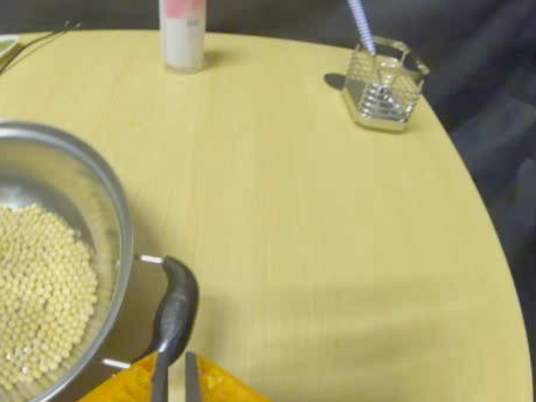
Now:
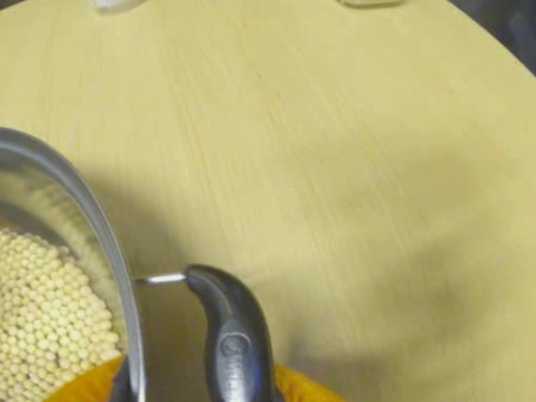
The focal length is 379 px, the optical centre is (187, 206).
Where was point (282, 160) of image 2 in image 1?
[251, 224]
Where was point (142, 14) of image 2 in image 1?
[197, 81]
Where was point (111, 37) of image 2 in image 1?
[168, 92]
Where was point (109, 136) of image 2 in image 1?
[139, 170]
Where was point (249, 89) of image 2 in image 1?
[251, 168]
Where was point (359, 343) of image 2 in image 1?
[252, 357]
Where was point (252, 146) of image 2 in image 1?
[234, 208]
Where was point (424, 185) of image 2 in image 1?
[346, 269]
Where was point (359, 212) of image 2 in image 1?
[288, 273]
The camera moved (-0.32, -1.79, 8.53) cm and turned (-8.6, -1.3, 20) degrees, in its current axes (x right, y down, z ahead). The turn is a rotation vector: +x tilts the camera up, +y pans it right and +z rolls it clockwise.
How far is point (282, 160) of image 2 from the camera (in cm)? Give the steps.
In image 1: (251, 224)
Lens distortion: too large to triangulate
Depth ≈ 21.7 cm
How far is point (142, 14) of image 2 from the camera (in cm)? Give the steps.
In image 1: (197, 81)
Lens distortion: too large to triangulate
Depth ≈ 34.3 cm
